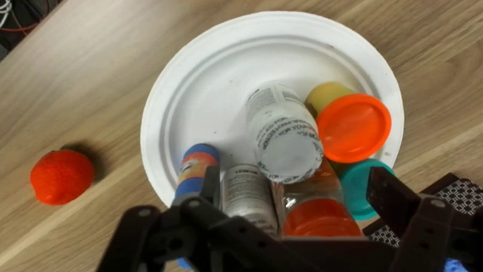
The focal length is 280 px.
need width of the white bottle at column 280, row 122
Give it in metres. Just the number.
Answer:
0.041
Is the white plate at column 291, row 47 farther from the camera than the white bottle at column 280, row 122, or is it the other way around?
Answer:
white plate
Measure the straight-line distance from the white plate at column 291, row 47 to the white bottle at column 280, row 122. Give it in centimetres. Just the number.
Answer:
6.9
